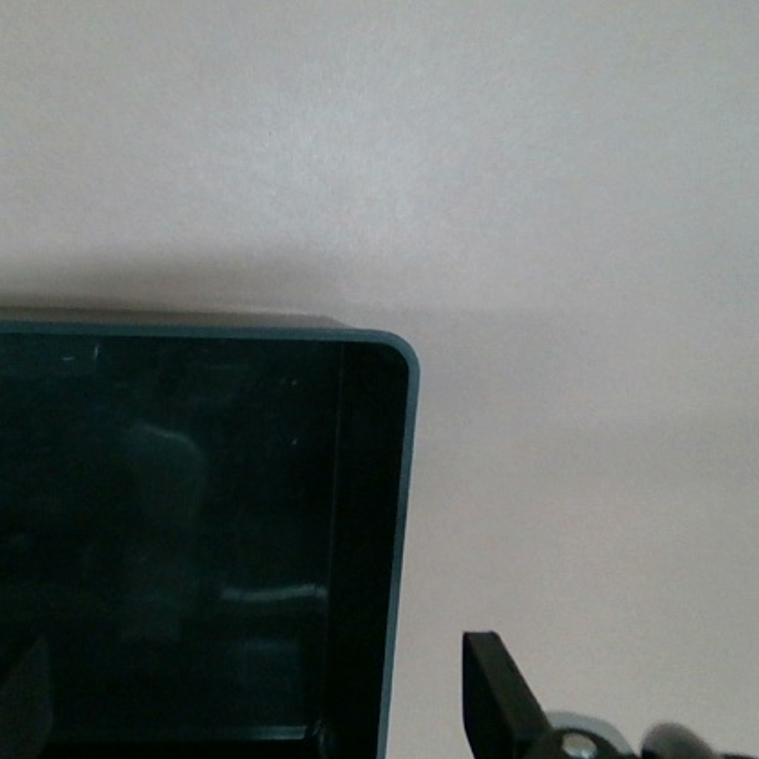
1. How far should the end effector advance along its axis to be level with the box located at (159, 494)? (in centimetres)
17 centimeters
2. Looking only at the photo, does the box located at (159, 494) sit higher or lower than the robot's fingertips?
Higher
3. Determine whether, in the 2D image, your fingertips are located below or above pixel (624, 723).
Above
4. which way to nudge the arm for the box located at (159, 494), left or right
Left
